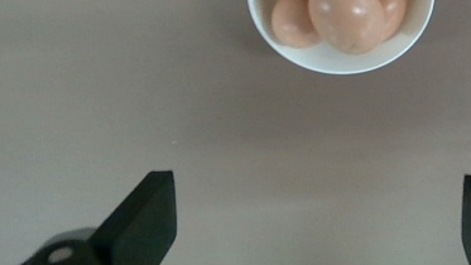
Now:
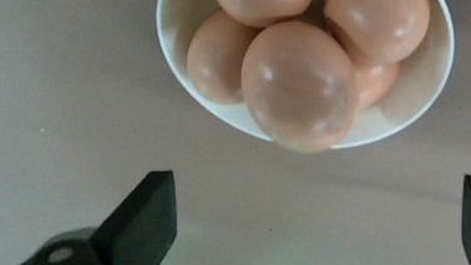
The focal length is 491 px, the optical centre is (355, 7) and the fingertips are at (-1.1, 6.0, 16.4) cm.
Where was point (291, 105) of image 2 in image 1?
[346, 22]
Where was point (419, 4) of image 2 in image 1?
out of view
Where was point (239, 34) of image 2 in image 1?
out of view
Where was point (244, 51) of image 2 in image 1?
[306, 4]
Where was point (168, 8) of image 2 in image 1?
out of view
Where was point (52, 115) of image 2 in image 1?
[180, 124]
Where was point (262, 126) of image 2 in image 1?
[335, 46]
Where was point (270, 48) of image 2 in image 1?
out of view
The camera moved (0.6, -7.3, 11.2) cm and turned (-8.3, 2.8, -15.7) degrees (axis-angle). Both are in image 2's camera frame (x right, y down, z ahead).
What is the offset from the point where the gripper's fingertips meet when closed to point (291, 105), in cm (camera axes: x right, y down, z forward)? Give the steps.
Same point in image 1: (346, 22)
Lens distortion: small
Corrected for the turn = (346, 22) rotated by (8.3, -2.8, 15.7) degrees = (328, -55)
Shift in y = -55 - 105 = -160 px
Pixels from centre = -55 - 7 = -62 px
Depth = (focal length * move down - pixels from centre * move ahead) / shift = (491 * (-7.3) - (-62) * 11.2) / (-160) = (-3584.3 - (-694.4)) / (-160) = -2889.9 / (-160) = 18.1 cm
Right of the camera = (x - centre x) * depth / focal length = (291 - 355) * 18.1 / 491 = -2.4 cm
Down from the camera = (y - centre y) * depth / focal length = (105 - 7) * 18.1 / 491 = 3.6 cm
Offset = (right, down, depth) - fingertips = (-2.4, 3.6, 18.1) - (-1.1, 6.0, 16.4) = (-1.3, -2.4, 1.7) cm
Is that point where the fingertips would close? no
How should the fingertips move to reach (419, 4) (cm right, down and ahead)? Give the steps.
Same point in image 1: out of view, so can't triangulate
Estimated depth ~ 18.3 cm
Right of the camera = (x - centre x) * depth / focal length = (419 - 355) * 18.3 / 491 = 2.4 cm
Down from the camera = (y - centre y) * depth / focal length = (4 - 7) * 18.3 / 491 = -0.1 cm
Offset = (right, down, depth) - fingertips = (2.4, -0.1, 18.3) - (-1.1, 6.0, 16.4) = (3.5, -6.1, 1.9) cm
Is that point where the fingertips would close? no
